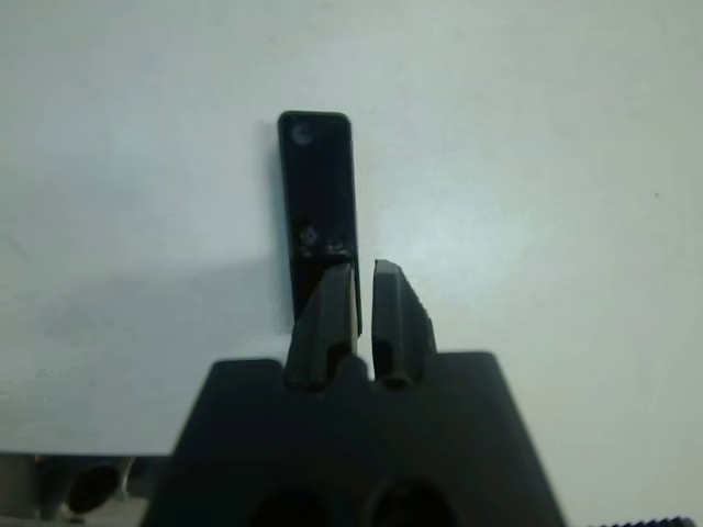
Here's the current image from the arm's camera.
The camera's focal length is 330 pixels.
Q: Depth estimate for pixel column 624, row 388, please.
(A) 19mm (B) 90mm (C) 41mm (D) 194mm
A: (D) 194mm
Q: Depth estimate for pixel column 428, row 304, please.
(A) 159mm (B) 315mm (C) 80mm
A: (A) 159mm
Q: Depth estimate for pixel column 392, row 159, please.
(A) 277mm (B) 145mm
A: (B) 145mm
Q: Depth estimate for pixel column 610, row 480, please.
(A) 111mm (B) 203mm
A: (B) 203mm
